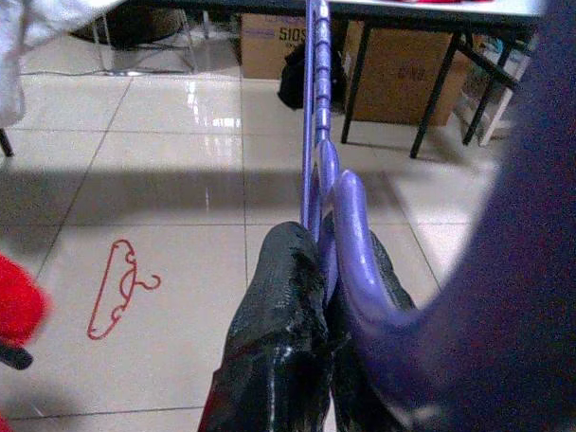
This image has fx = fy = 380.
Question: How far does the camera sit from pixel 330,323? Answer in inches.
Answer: About 2.9 in.

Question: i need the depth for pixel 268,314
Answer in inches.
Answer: Roughly 2.4 in from the viewpoint.

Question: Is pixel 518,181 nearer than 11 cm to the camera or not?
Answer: yes

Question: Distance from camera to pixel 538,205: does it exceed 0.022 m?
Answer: yes

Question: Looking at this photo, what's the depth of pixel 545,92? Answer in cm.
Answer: About 4.8 cm.

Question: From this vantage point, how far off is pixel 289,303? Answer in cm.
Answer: Depth: 6.2 cm.

